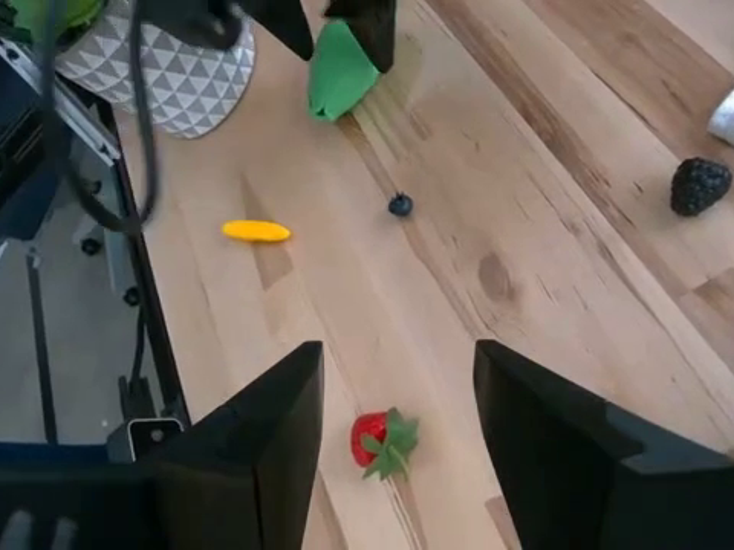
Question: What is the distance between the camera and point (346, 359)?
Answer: about 31.5 cm

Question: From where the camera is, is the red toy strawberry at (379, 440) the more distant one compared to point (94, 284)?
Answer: no

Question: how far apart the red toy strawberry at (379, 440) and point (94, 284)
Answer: about 201.8 cm

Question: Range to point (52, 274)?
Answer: about 213.1 cm

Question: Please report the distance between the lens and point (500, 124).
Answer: about 30.4 cm

